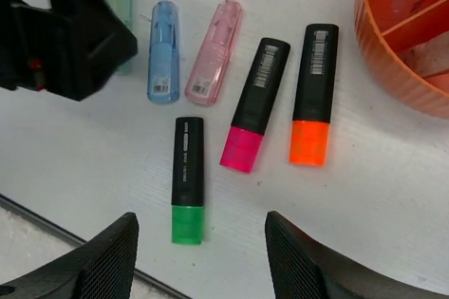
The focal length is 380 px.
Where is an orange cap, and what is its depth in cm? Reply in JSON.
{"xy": [309, 135], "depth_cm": 27.4}
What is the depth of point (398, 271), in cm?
27.2
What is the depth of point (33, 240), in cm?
36.4
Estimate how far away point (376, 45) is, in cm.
19.6
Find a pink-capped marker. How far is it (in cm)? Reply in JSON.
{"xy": [204, 83], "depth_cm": 29.9}
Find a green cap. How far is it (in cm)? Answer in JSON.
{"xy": [188, 217], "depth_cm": 30.5}
